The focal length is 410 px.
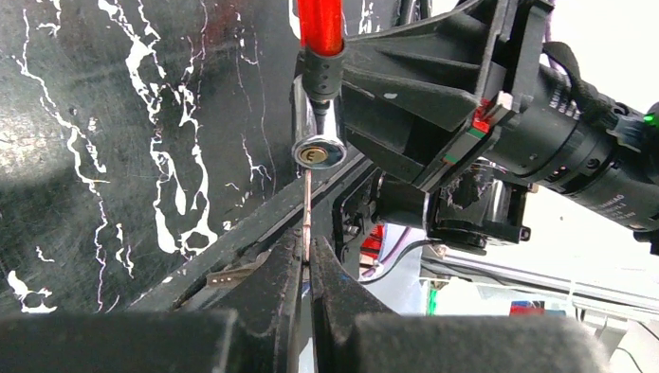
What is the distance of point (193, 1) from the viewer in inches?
7.72

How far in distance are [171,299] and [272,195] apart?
97mm

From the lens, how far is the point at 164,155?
19.2 centimetres

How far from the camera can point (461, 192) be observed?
1.282 feet

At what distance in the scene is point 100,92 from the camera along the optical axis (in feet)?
0.522

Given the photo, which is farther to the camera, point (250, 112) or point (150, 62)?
point (250, 112)

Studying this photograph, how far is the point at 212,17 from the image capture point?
8.22 inches

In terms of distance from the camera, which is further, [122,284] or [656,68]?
[656,68]

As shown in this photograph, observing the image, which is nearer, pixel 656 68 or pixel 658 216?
pixel 658 216

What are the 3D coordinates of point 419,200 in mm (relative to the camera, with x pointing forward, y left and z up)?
(421, -91, -14)

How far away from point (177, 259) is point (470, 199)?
0.899ft

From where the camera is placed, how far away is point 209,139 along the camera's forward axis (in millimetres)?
219

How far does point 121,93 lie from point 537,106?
0.192m

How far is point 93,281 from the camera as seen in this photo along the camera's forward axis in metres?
0.166

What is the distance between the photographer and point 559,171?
21.9cm

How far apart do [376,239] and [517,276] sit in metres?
0.340

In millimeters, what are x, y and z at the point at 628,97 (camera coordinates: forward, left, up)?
(561, -397, 118)
